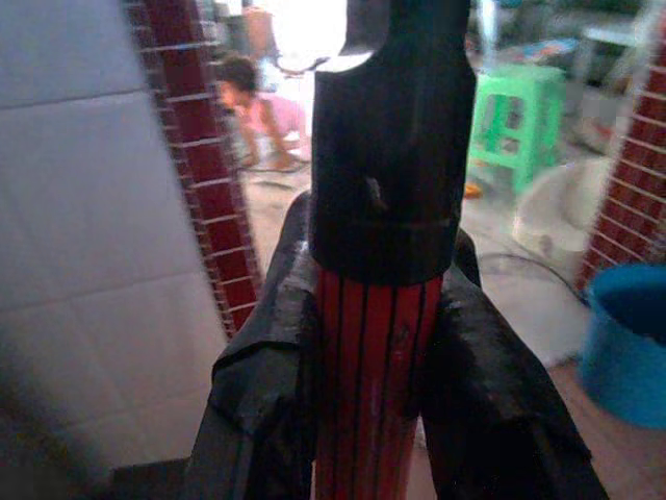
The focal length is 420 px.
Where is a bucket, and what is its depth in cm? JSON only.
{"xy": [620, 296], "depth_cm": 91.5}
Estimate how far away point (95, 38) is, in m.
0.389
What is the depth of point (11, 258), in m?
0.481
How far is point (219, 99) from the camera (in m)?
0.450
